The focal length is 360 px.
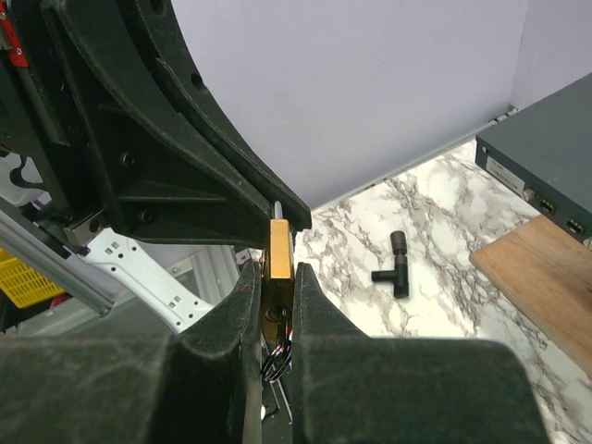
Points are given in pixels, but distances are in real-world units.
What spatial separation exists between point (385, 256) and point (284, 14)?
0.444m

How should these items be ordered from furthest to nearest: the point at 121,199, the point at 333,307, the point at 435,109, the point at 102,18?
the point at 435,109 → the point at 121,199 → the point at 102,18 → the point at 333,307

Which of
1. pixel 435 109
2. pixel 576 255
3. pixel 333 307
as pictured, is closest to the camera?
pixel 333 307

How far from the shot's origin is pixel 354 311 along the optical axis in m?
0.630

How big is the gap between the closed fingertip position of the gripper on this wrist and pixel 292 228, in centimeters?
2.6

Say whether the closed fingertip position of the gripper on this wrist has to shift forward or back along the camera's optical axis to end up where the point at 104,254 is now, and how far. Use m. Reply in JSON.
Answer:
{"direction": "forward", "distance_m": 0.291}

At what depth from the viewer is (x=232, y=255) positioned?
789 mm

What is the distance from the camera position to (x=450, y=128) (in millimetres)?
851

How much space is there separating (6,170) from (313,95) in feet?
1.589

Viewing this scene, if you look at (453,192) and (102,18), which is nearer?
(102,18)

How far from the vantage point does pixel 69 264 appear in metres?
0.699

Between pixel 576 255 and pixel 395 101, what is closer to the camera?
pixel 576 255

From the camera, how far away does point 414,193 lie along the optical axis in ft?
2.490

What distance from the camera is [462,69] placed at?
752mm

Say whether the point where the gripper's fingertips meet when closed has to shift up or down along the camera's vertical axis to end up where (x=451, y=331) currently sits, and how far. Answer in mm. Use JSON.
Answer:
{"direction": "down", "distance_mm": 149}

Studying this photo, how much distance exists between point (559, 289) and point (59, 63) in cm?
65.9

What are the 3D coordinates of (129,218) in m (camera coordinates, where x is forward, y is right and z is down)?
(0.166, -0.077, -0.002)

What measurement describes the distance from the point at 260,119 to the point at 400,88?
11.58 inches

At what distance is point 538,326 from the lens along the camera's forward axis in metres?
0.530

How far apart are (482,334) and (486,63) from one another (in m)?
0.566

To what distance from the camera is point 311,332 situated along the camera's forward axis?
80 mm

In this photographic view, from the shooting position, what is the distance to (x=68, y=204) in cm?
15.3

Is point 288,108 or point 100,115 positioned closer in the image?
point 100,115

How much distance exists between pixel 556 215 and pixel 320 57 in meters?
0.449

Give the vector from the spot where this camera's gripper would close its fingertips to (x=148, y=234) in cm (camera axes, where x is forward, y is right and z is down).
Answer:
(2.2, -6.5, -1.5)

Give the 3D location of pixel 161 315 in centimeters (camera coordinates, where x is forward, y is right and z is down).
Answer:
(48.2, -18.3, 12.2)

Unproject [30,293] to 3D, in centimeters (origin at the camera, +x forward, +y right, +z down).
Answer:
(163.6, -122.0, 31.8)
